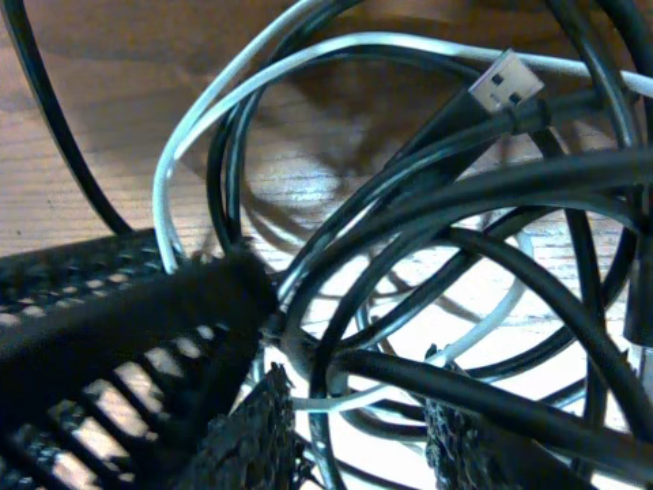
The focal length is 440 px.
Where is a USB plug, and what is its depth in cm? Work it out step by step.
Position in the image: (506, 82)
Edge pixels: (488, 69), (522, 103)
Span in pixels = √((522 - 488)² + (103 - 69)²) = 48 px
Actual span ≈ 1.1 cm
Depth = focal length × actual span / span in pixels = 440 × 1.1 / 48 = 10.1 cm
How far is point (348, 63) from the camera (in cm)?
12.0
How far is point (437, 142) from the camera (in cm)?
10.2
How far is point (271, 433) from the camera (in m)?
0.09
